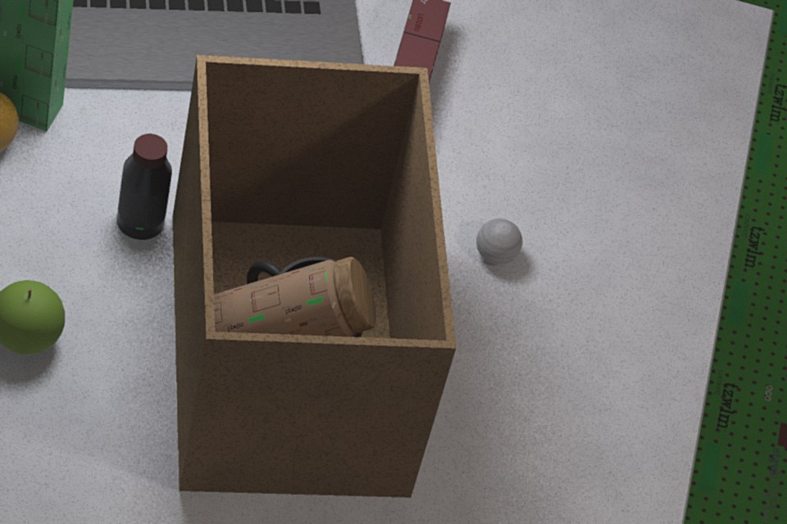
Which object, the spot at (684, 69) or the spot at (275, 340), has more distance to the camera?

The spot at (684, 69)

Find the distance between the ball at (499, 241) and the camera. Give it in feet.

8.0 ft

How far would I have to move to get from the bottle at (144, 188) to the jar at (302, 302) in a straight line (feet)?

0.8 ft

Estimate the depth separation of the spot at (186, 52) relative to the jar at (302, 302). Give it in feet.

1.2 ft

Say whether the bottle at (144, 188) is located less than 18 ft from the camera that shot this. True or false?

True

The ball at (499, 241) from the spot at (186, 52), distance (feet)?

1.2 ft

